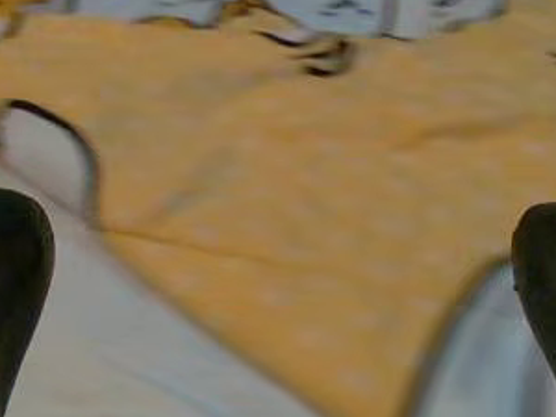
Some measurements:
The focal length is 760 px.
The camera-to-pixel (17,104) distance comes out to 43 cm.
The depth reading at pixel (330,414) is 30 cm.
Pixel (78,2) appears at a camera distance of 60 cm.
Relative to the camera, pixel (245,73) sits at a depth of 46 cm.
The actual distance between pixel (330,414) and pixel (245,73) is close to 24 cm.
